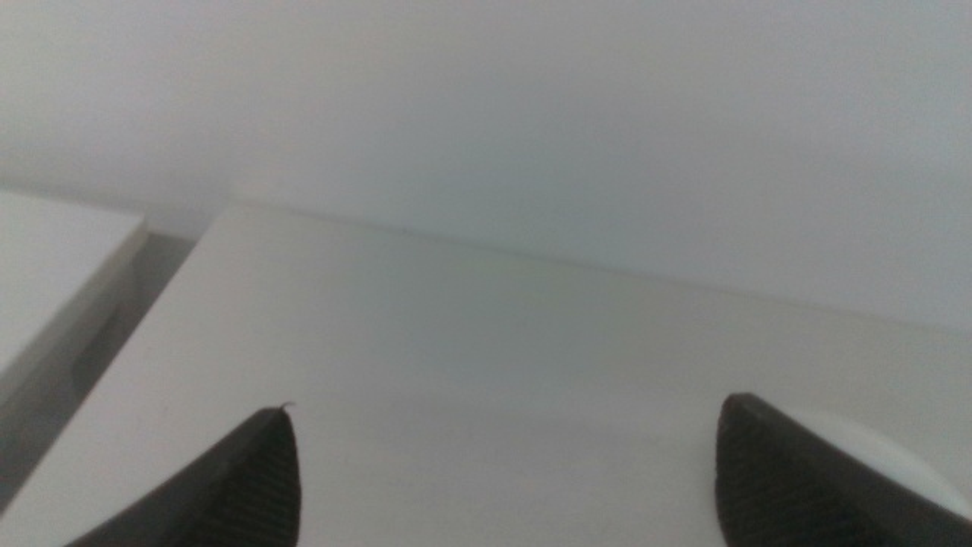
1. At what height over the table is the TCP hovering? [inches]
I'd estimate 10.2 inches.
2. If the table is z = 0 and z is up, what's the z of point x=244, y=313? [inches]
Its height is 0.0 inches.
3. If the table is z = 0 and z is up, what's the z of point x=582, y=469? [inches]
It's 0.0 inches up.
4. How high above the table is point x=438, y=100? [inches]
It's 5.3 inches up.
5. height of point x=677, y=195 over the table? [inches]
It's 3.4 inches up.
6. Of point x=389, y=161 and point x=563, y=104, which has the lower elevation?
It's point x=389, y=161.
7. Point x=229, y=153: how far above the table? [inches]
It's 1.8 inches up.
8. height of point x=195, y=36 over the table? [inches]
Its height is 5.9 inches.
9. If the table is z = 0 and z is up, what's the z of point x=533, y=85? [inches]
It's 6.5 inches up.
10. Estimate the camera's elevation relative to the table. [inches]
It's 13.6 inches up.
